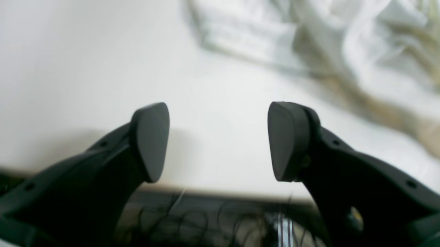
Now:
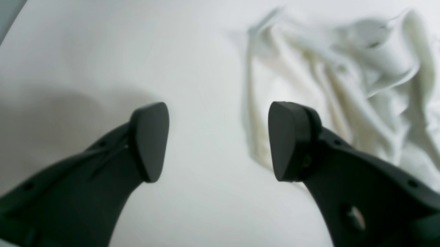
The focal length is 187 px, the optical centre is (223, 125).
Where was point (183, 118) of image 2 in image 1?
[125, 34]
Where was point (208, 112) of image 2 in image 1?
[148, 23]
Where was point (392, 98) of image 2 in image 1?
out of view
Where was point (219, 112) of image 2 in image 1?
[159, 21]
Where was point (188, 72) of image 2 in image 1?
out of view
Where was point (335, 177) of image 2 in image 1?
on the gripper
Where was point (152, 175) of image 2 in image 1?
on the gripper
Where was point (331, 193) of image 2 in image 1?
on the gripper
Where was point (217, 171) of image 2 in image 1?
[166, 67]
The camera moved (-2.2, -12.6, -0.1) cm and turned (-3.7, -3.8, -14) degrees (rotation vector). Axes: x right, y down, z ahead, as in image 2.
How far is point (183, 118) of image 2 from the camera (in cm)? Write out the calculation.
Same point in image 1: (125, 34)
Lens distortion: small
With the camera's turn undone = (125, 34) rotated by (3.7, 3.8, 14) degrees = (163, 1)
Parallax in y = 1 - 118 = -117 px
Pixels from centre = 1 - 125 = -124 px
Depth = (focal length × move down - pixels from centre × move ahead) / parallax = (187 × (-12.6) - (-124) × (-0.1)) / (-117) = (-2356.2 - 12.4) / (-117) = -2368.6 / (-117) = 20.2 cm
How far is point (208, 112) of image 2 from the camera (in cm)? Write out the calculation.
Same point in image 1: (148, 23)
Lens distortion: small
With the camera's turn undone = (148, 23) rotated by (3.7, 3.8, 14) degrees = (188, -5)
Parallax in y = -5 - 112 = -117 px
Pixels from centre = -5 - 125 = -130 px
Depth = (focal length × move down - pixels from centre × move ahead) / parallax = (187 × (-12.6) - (-130) × (-0.1)) / (-117) = (-2356.2 - 13) / (-117) = -2369.2 / (-117) = 20.2 cm
